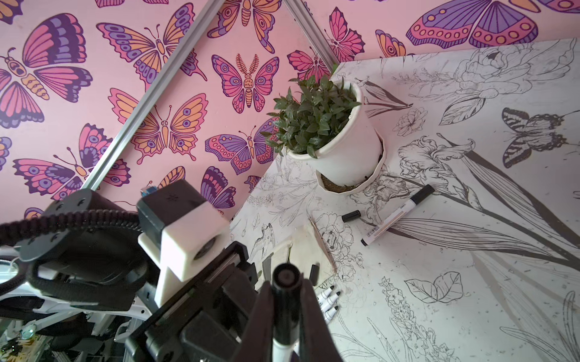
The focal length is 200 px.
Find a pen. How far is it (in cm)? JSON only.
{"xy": [427, 190], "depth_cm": 32.1}
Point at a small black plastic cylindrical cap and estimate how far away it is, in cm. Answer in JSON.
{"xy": [287, 278], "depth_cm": 8.3}
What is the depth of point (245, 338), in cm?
6.3
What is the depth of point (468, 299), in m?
0.245
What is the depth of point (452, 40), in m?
0.421
